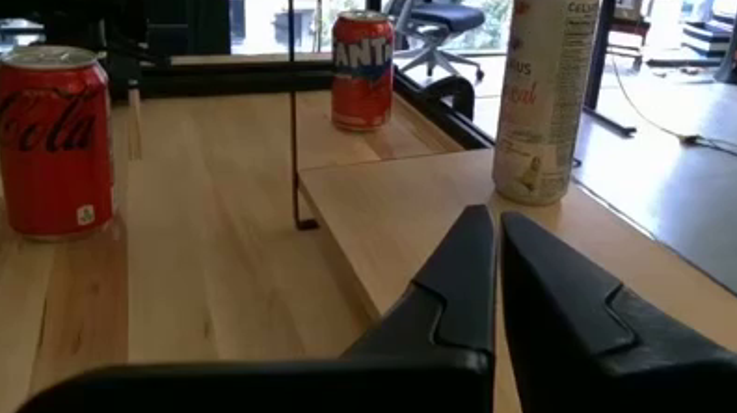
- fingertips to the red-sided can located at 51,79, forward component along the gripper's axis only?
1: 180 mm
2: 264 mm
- 2
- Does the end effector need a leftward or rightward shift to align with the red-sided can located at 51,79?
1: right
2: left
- 2
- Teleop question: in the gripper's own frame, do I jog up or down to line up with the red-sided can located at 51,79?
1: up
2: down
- 2
